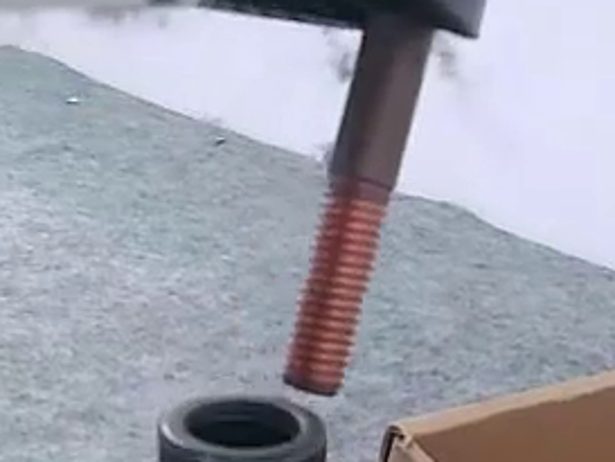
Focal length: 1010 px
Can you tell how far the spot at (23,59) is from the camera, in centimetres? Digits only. 75.7
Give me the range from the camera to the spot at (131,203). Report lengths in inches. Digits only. 19.7
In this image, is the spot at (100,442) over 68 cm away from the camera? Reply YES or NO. NO
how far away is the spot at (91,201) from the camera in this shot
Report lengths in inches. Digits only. 19.5
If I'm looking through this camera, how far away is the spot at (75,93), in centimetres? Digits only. 69.3
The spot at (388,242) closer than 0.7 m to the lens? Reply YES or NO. YES
